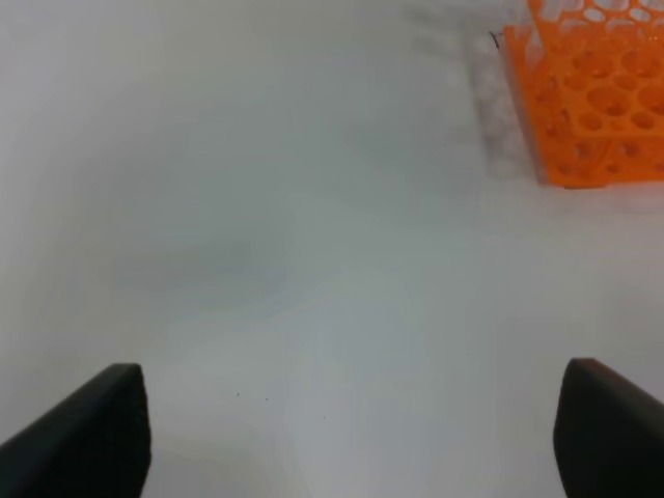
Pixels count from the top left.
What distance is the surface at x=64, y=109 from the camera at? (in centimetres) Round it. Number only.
48
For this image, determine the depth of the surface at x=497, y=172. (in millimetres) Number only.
454
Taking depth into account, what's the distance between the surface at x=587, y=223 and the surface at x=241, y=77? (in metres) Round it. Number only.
0.29
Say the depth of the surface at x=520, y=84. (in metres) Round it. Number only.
0.49
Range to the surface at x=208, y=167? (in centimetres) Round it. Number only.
45
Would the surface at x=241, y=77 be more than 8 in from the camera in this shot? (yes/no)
Yes
